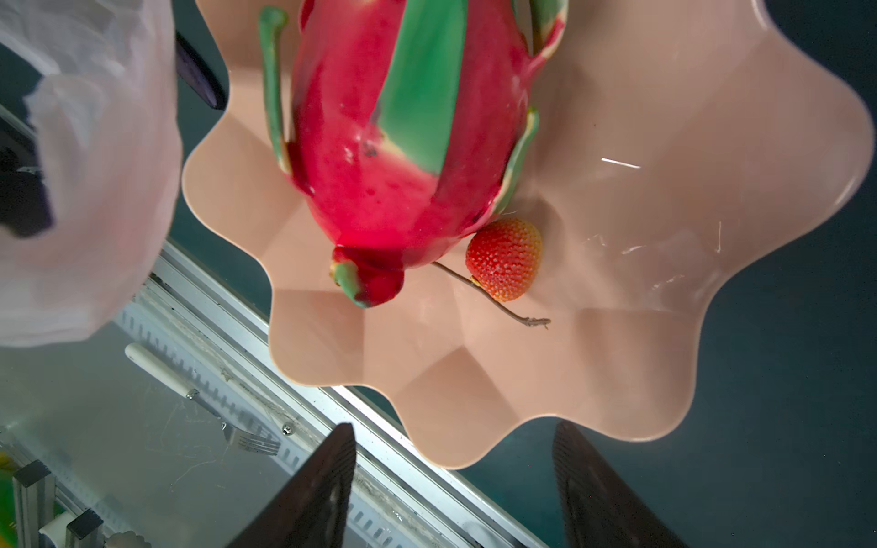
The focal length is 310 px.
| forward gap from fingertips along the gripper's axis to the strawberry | 2.8 inches |
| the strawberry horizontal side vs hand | right |
